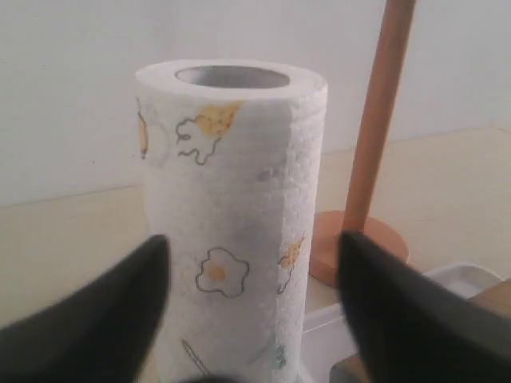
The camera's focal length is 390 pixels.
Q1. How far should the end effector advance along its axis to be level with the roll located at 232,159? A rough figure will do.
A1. The roll located at 232,159 is 3 cm ahead.

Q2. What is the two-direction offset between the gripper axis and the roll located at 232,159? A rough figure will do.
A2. 1 cm left and 3 cm up should do it.

